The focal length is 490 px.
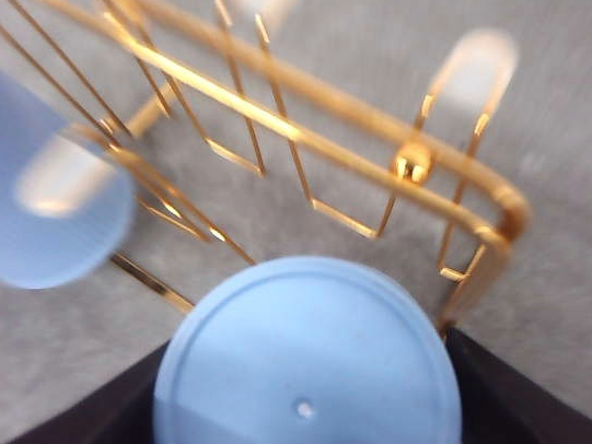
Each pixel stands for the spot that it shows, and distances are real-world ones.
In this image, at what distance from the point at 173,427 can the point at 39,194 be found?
89mm

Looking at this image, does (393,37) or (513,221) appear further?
(393,37)

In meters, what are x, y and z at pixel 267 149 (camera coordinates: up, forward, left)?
(0.046, 0.313, 0.018)

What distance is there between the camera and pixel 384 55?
1.078ft

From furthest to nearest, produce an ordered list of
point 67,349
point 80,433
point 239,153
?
1. point 239,153
2. point 67,349
3. point 80,433

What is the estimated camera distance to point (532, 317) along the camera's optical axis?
25.2 cm

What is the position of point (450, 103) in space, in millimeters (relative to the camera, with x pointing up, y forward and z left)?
(74, 307, -96)

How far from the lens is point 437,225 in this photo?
278 millimetres

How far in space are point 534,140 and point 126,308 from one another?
25.7 cm

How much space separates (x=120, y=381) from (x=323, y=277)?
0.146ft

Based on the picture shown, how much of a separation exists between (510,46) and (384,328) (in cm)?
28.4

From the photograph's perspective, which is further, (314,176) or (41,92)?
(41,92)

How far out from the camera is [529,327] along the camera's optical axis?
250mm

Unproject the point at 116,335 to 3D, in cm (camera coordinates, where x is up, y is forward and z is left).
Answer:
(-6.4, 28.1, 10.0)

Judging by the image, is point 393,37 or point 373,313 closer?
point 373,313

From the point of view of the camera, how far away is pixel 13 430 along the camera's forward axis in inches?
10.58

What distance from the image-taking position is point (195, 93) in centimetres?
33.7

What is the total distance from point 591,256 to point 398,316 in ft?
0.70

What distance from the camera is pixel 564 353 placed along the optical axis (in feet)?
0.80

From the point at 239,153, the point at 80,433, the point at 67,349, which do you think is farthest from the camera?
the point at 239,153

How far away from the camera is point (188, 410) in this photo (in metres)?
0.10

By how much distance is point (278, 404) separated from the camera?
93mm

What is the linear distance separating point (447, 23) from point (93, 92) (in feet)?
0.80
